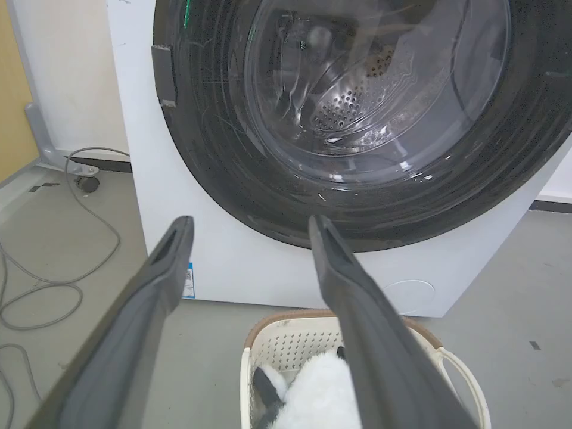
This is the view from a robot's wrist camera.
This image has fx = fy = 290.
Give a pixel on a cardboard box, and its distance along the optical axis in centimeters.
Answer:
This image doesn't seem to have a cardboard box in it.
Is there a white washing machine in this image? Return a boolean.
Answer:
True
Tell me how far into the scene point 394,85 sits, measured from the camera. Use centimeters. Reply in plain English.
Answer:
The distance from the camera to point 394,85 comes out to 39.9 centimeters.
Who's farther from the camera here, point 307,326 or the washing machine door located at 235,173? Reply in plain English.
Answer:
When point 307,326 and the washing machine door located at 235,173 are compared by camera distance, the farther is point 307,326.
Under 80 centimeters from the camera, point 538,176? Return a boolean.
Answer:
True
